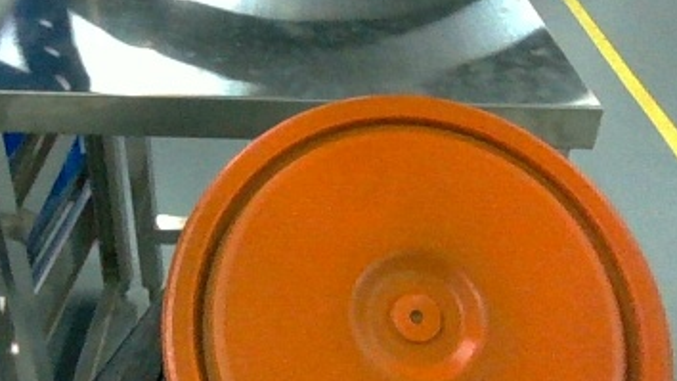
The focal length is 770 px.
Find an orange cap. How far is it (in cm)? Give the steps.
Pixel: (415, 330)
Endpoints: (165, 334), (666, 334)
Apparent span = 666 - 165 = 501 px
Real span: about 4.4 cm
Depth = focal length * real span / apparent span = 770 * 4.4 / 501 = 6.8 cm
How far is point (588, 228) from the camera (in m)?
0.07
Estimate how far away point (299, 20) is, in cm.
74.9
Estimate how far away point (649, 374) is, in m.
0.07
